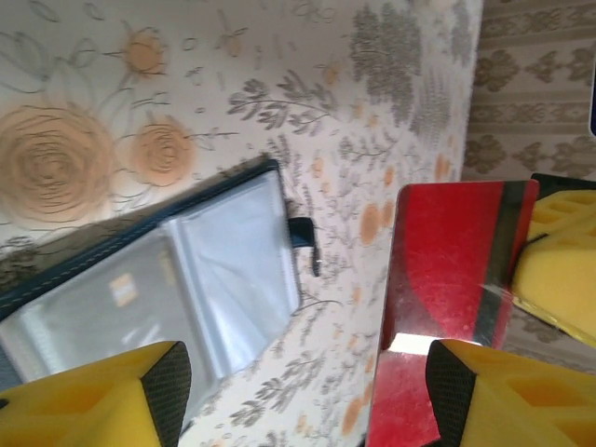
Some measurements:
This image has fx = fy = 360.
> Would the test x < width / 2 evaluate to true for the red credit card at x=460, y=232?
No
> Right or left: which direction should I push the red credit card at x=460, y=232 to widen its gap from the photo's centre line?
Right
